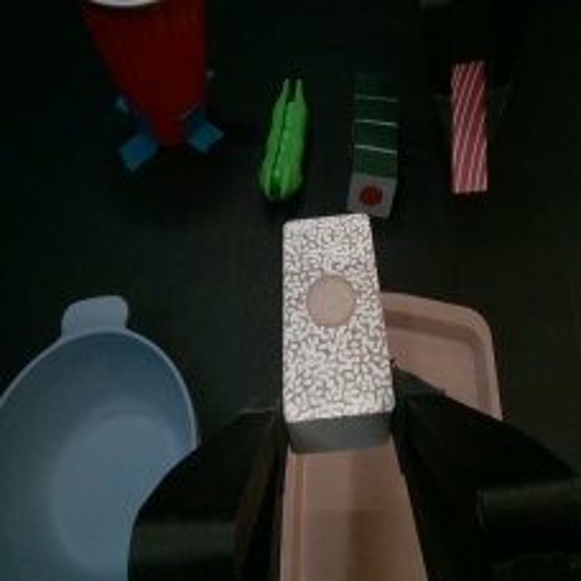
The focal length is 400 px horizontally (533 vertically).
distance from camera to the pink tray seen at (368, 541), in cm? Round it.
Around 27 cm.
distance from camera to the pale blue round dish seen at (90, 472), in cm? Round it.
Around 26 cm.
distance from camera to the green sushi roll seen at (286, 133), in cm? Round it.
Around 34 cm.
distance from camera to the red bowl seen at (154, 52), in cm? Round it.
Around 28 cm.
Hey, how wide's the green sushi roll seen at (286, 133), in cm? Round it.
Around 3 cm.
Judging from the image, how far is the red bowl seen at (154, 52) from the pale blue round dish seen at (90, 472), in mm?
Around 223 mm.
